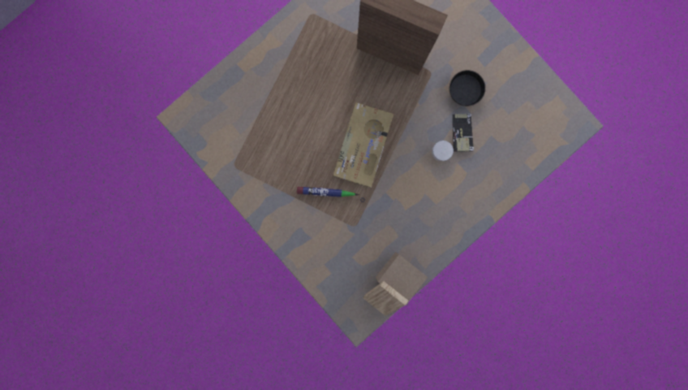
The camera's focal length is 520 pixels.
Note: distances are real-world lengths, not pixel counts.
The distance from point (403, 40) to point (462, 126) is 9.7 inches.
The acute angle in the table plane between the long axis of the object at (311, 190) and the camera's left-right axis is 4°.
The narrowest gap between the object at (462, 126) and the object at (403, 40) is 4.3 inches.
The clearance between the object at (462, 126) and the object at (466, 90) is 0.7 inches.
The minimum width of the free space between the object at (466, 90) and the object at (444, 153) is 3.2 inches.
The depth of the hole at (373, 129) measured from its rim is 0.4 inches.
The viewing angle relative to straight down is 3°.
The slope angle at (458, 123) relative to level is 9°.
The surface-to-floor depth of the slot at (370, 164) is 0.2 inches.
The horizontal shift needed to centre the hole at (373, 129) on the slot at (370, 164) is 3.0 inches.
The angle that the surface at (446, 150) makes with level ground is 0°.
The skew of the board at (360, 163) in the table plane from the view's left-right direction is 73°.
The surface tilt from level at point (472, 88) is 0°.
